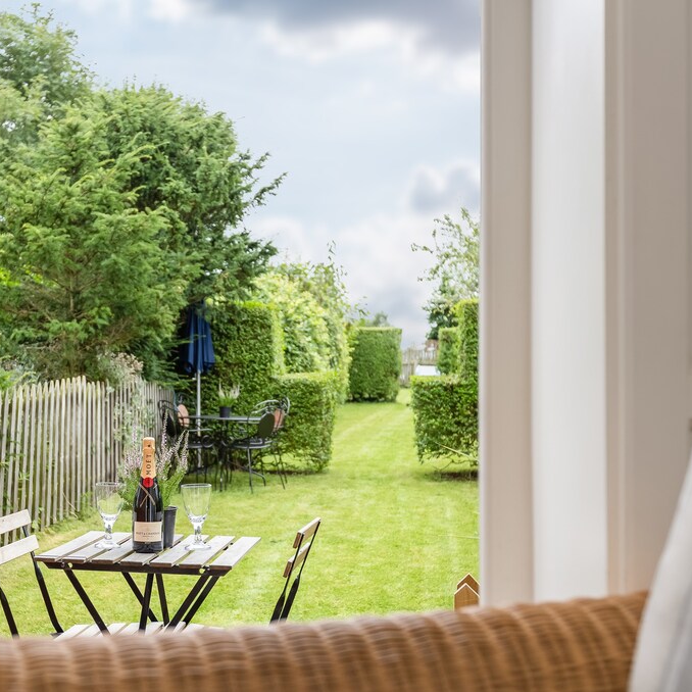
Work out which of the champagne bottle at <147, 503> and point <257, 677> is closer to the camera.
A: the champagne bottle at <147, 503>
B: point <257, 677>
Answer:
B
Measure the straight-line distance from point <257, 677> to the champagne bottle at <147, 503>.
A: 1.45 metres
B: 0.66 metres
C: 0.31 metres
Answer:
A
Distance from camera: which is greater, point <626, 29> or point <34, 429>?
A: point <626, 29>
B: point <34, 429>
Answer:
B
how far apart point <610, 353> and point <34, 429>
A: 4.59 metres
B: 9.80 metres
C: 3.14 metres
D: 6.71 metres
Answer:
C
What distance separates point <610, 353> from the camera?
A: 1.04 metres
B: 2.12 metres
Answer:
B
